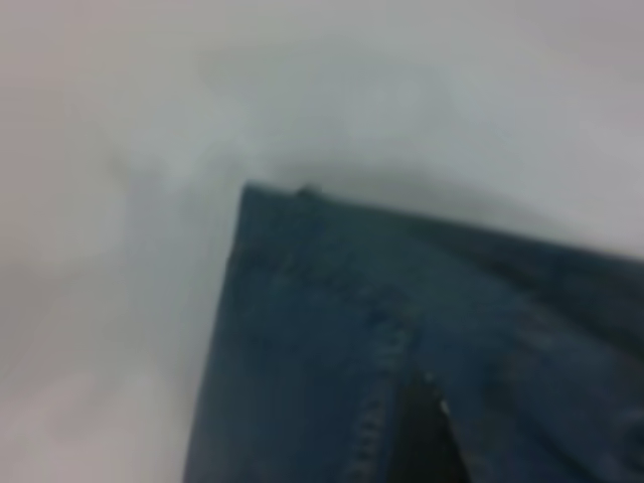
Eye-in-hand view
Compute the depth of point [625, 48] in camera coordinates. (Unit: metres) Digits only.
0.294

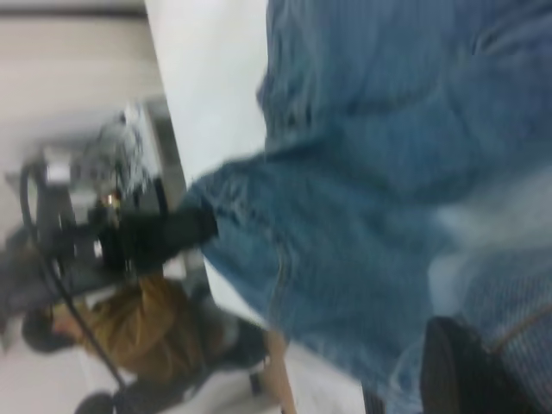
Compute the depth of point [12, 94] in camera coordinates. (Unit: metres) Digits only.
0.915

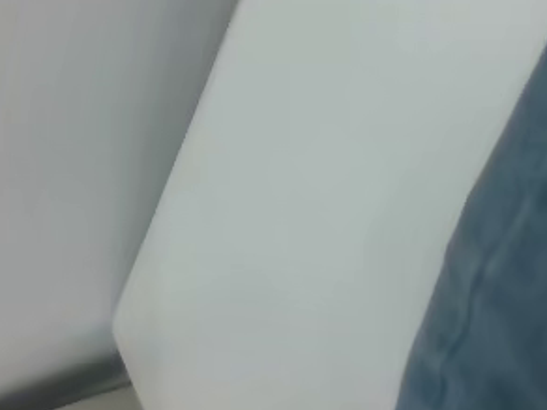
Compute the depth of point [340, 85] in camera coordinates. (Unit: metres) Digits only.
0.388

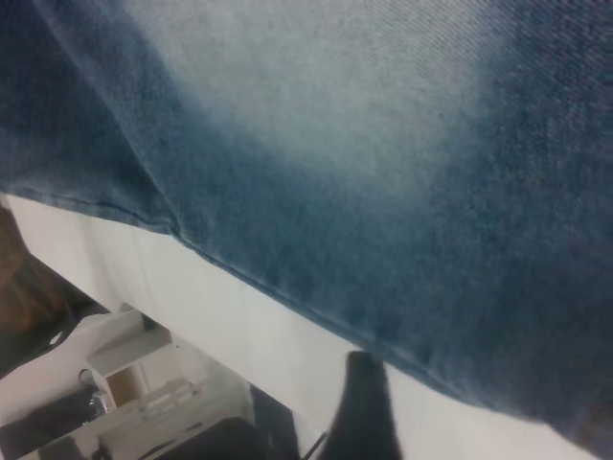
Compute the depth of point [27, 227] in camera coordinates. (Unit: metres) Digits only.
0.770

